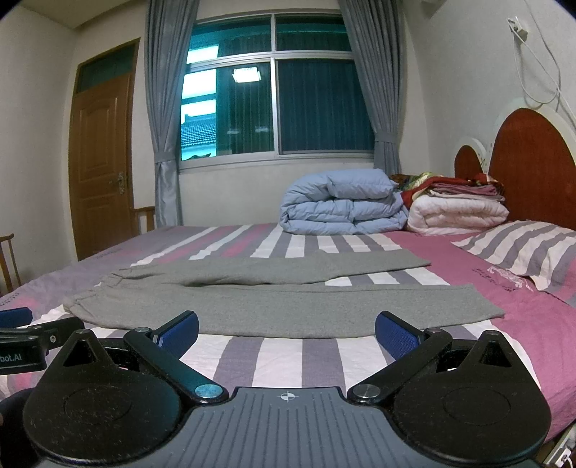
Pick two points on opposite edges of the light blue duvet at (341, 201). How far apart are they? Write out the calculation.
True size ≈ 51.5 cm
Opposite edges: (281, 204), (402, 200)
Size in pixels = sqrt((402 - 281)^2 + (204 - 200)^2) = 121 px
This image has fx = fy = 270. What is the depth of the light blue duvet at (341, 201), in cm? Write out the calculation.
Distance from the camera = focal length * true size / size in pixels = 270 * 51.5 / 121 = 114.9 cm
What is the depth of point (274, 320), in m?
0.410
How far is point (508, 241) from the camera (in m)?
0.608
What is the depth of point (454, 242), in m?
0.835
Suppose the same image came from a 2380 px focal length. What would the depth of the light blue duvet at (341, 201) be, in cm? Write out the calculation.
Distance from the camera = focal length * true size / size in pixels = 2380 * 51.5 / 121 = 1013.0 cm
